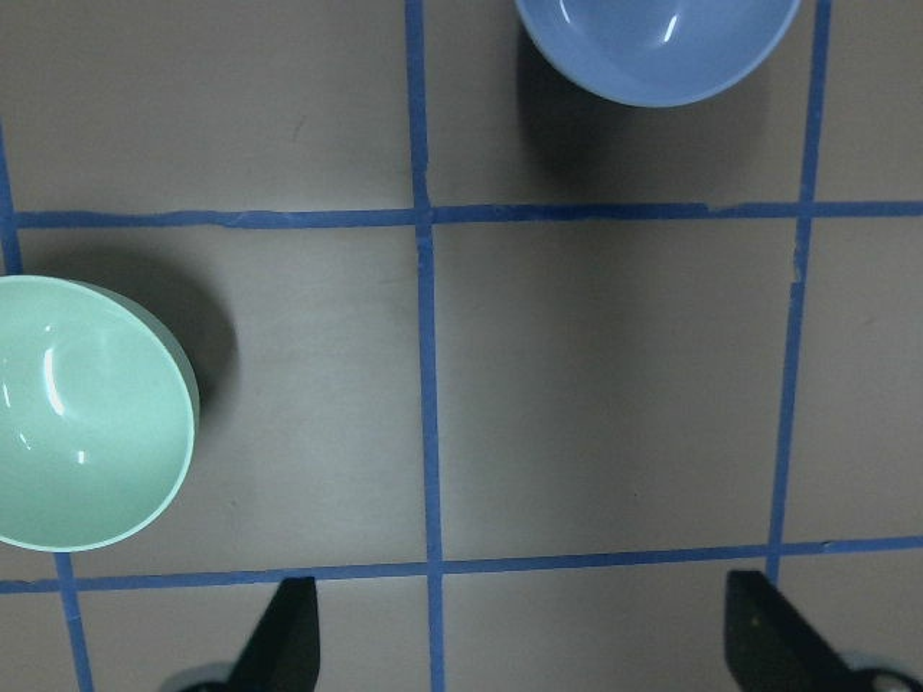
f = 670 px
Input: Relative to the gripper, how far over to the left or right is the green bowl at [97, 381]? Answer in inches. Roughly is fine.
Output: 9 to the left
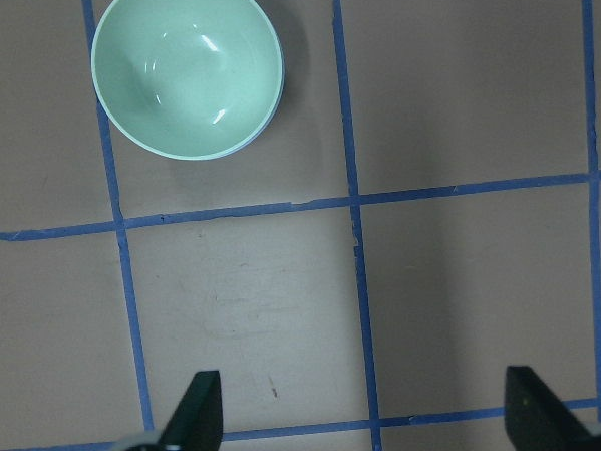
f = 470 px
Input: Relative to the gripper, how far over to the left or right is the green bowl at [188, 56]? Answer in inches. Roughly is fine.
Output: 6 to the left
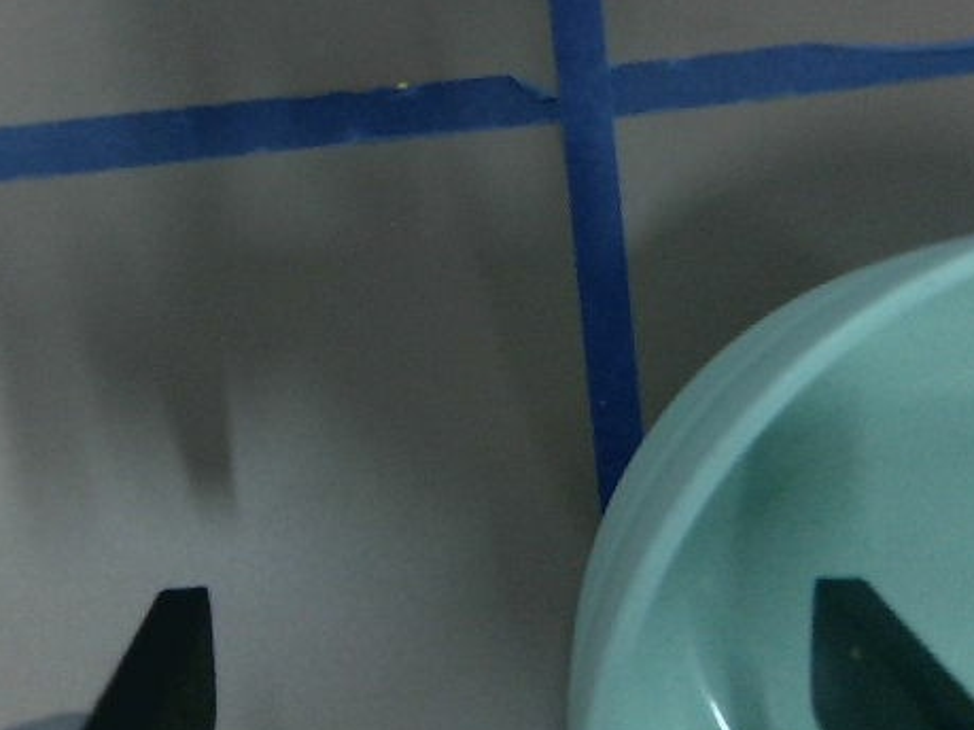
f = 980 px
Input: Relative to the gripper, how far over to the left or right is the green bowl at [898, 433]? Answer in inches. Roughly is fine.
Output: 3 to the right
